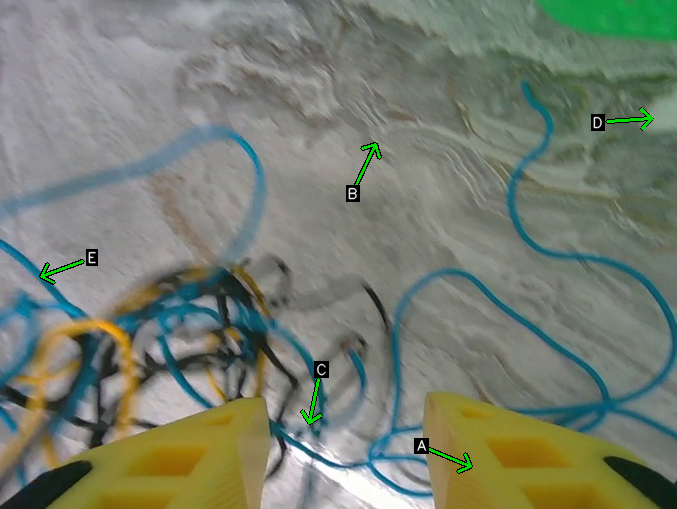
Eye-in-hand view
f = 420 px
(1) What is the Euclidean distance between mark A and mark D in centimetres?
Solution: I'd say 13.4 centimetres.
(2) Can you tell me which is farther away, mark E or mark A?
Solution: I think mark E.
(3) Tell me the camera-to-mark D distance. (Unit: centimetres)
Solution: Depth: 13.5 centimetres.
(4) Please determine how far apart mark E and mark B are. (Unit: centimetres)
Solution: Looks like 21.2 centimetres.
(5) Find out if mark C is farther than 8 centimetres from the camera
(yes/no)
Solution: yes
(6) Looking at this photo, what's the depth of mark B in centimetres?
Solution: Mark B sits about 17.4 centimetres away.
